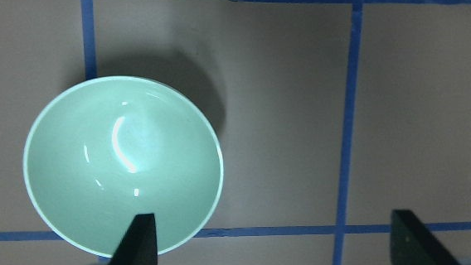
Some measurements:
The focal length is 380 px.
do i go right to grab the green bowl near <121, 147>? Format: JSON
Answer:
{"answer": false}
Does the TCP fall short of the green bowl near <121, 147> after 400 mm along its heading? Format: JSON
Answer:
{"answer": false}
